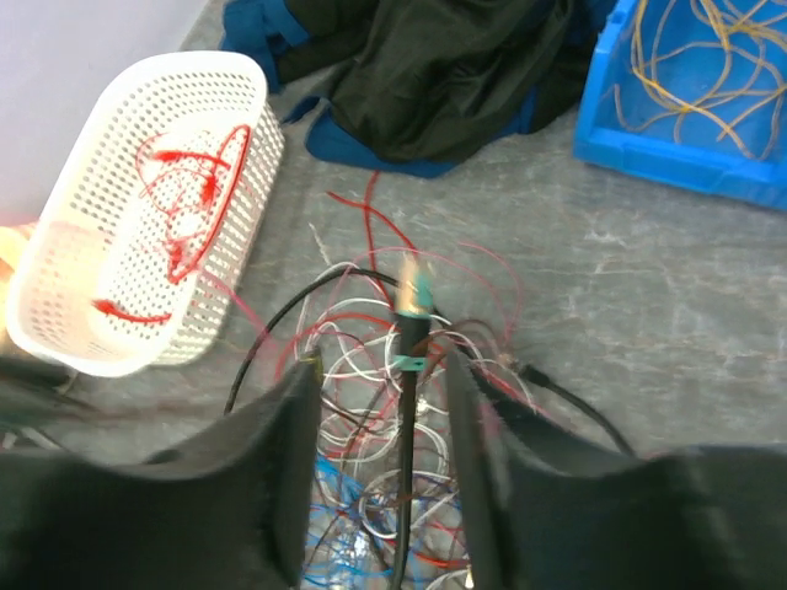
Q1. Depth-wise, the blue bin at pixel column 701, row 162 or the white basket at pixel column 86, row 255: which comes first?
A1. the blue bin

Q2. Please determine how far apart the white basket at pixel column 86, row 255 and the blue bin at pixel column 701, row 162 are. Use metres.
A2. 0.630 m

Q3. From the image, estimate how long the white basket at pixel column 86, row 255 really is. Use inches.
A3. 14.1 in

